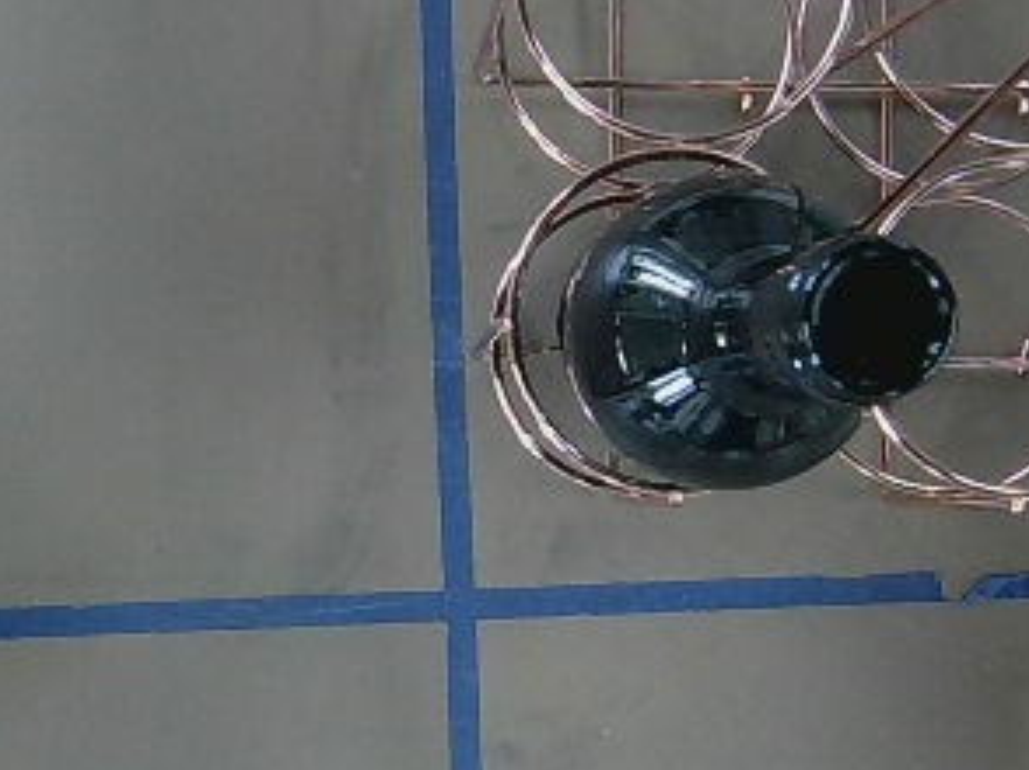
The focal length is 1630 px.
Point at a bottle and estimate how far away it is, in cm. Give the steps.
Location: (736, 327)
Edge pixels: (677, 480), (811, 207)
Size in pixels = sqrt((811 - 677)^2 + (480 - 207)^2) = 304 px
Actual size: about 6.5 cm
Depth = focal length * actual size / size in pixels = 1630 * 6.5 / 304 = 34.9 cm
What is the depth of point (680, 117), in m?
0.520
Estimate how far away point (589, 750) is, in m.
0.515
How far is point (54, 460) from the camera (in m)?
0.516
